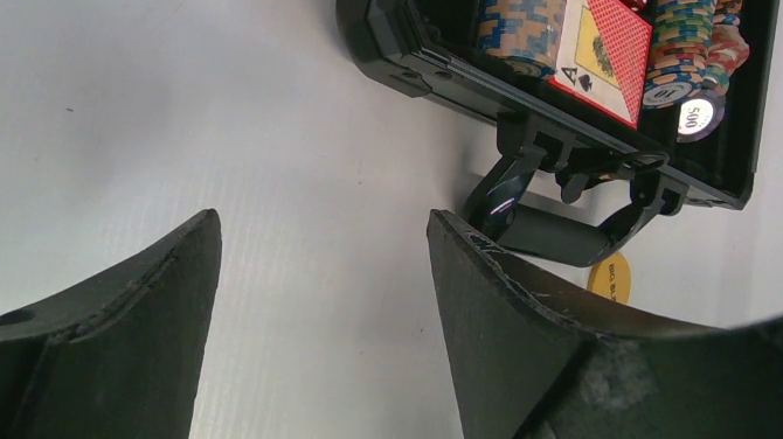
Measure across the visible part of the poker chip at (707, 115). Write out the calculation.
Real size ~ 3.1 cm
Edge pixels: (680, 115), (725, 115)
Size in pixels = 725 - 680 = 45 px
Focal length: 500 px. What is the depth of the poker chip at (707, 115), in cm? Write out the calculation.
Distance = focal length * real size / size in pixels = 500 * 3.1 / 45 = 34.4 cm
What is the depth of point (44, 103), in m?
0.153
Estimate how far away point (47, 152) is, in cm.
15.4
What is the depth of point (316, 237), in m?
0.208
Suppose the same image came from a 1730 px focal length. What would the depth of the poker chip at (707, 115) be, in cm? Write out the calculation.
Distance = focal length * real size / size in pixels = 1730 * 3.1 / 45 = 119.2 cm
